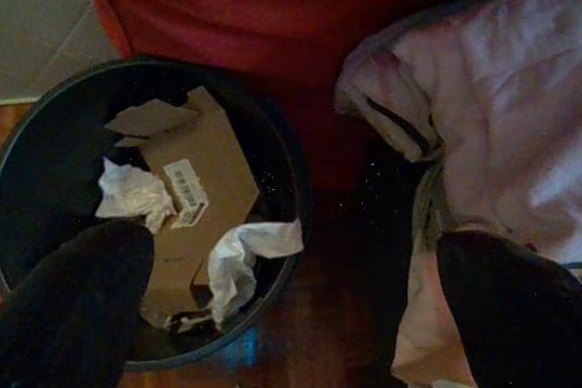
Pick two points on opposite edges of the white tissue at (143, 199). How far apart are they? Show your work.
True size ≈ 8.8 cm
Edges: (99, 186), (174, 209)
Apparent size = sqrt((174 - 99)^2 + (209 - 186)^2) = 78 px
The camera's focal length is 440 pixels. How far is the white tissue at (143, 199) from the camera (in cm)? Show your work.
Distance = focal length * true size / apparent size = 440 * 8.8 / 78 = 49.6 cm
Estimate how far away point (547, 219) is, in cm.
23.6
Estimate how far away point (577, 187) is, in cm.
23.1
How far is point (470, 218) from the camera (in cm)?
28.2
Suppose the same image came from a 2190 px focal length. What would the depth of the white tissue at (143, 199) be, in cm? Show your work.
Distance = focal length * true size / apparent size = 2190 * 8.8 / 78 = 247.1 cm
